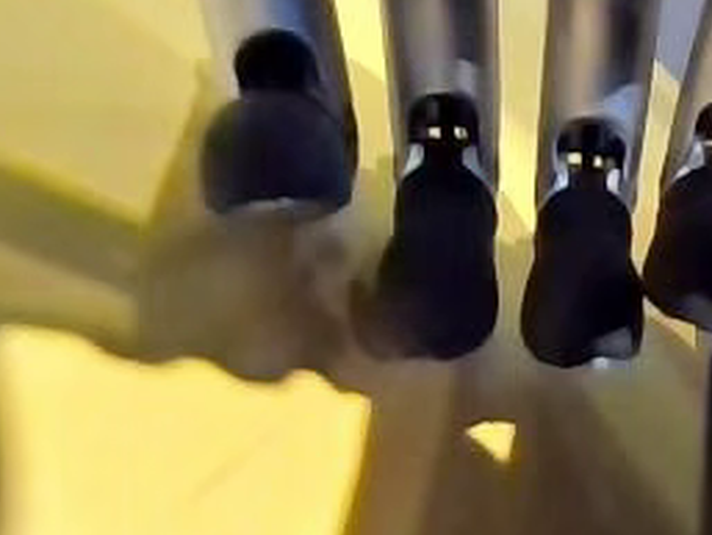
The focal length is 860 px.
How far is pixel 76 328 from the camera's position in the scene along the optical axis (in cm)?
8.0

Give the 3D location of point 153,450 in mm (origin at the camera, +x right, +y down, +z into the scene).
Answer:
(-16, 15, 77)

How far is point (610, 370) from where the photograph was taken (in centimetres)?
12.1

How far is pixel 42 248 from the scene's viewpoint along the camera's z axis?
8.4cm

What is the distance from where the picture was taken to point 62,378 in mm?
78

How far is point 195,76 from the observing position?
0.358ft

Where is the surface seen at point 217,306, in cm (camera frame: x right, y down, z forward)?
(-1.3, 0.4, 8.8)

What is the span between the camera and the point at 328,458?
84mm

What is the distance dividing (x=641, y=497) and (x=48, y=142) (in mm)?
77

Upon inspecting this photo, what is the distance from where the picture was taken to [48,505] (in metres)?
0.07

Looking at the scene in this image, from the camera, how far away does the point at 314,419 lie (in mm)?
87

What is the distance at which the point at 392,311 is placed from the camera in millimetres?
89

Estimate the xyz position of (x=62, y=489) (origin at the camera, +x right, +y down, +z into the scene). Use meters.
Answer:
(-0.023, 0.018, 0.074)
